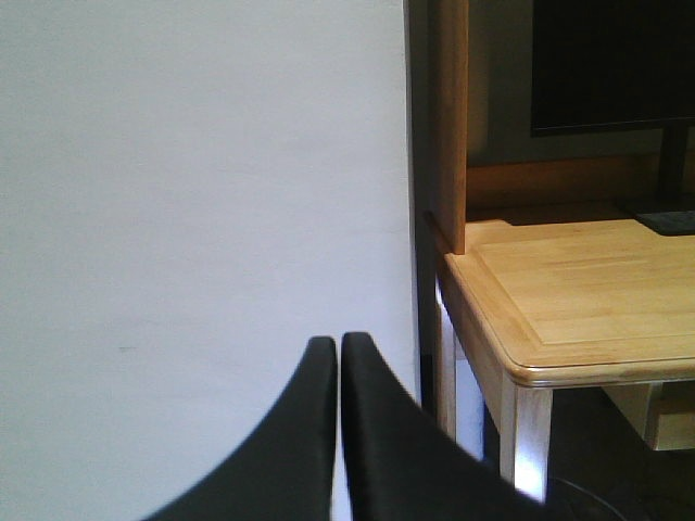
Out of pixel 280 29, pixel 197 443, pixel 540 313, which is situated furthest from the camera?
pixel 197 443

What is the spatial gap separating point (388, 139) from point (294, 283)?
0.258 metres

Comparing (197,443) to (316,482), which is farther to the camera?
(197,443)

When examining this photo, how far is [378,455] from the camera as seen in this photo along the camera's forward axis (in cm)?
7.3

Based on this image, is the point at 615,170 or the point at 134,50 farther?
the point at 615,170

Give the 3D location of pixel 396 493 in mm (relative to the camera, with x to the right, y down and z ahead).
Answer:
(7, 30, 63)

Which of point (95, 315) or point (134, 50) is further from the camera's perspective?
point (95, 315)

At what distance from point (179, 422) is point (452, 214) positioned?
563 mm

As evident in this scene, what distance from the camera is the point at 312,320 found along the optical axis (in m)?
0.841

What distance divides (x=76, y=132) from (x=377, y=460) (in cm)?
77.8

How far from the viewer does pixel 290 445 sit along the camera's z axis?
0.075 meters

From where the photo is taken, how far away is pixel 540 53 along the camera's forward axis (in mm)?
795

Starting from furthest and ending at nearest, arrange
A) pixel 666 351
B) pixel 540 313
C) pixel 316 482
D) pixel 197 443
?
pixel 197 443 → pixel 540 313 → pixel 666 351 → pixel 316 482

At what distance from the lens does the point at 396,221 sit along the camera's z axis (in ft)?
2.566

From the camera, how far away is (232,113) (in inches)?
28.86

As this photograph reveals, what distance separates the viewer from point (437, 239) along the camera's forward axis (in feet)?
2.890

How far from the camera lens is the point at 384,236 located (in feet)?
2.594

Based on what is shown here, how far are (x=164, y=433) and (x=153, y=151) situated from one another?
479 mm

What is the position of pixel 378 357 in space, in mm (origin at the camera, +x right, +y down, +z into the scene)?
(8, 23, 102)

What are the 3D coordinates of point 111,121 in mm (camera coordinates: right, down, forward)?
(-305, -157, 734)

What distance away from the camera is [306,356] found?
0.338 feet

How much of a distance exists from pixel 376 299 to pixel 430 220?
0.198 meters

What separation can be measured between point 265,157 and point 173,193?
5.65 inches
